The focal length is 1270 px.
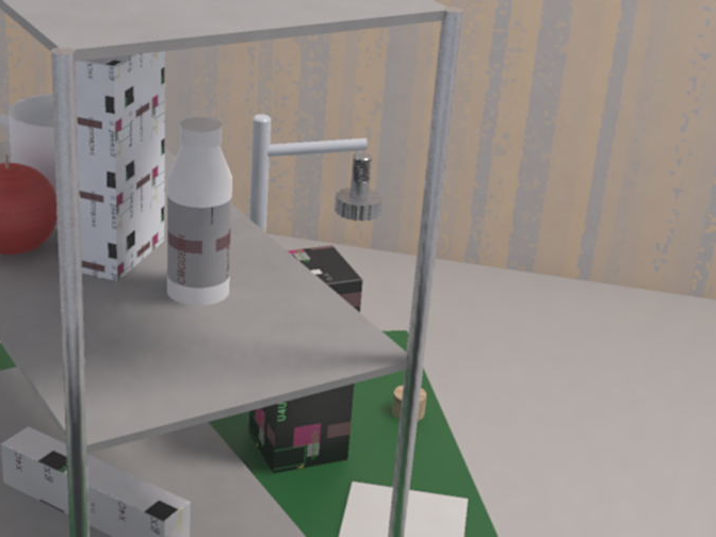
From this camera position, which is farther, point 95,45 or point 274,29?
point 274,29

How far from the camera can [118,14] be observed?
2.410ft

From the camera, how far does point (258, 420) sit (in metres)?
1.232

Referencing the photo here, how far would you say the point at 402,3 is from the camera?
0.797m

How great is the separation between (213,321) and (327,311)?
0.288ft

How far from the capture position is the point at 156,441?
1230 millimetres

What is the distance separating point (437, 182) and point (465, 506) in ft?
1.453

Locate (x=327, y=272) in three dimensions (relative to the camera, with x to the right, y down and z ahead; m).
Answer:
(-0.028, 0.003, 1.155)

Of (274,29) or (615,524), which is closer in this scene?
(274,29)

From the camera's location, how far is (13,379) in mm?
1309

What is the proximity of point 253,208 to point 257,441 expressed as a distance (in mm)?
234

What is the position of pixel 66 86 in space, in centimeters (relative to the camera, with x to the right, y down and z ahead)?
(-15.5, -9.6, 67.1)

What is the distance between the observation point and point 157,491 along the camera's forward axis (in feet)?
3.572

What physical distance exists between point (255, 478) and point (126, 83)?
43.1 centimetres

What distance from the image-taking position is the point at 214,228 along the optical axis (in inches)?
36.63

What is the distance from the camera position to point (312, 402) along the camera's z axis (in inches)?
46.77

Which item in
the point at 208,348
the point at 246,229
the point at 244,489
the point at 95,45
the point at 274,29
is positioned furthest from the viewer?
the point at 244,489
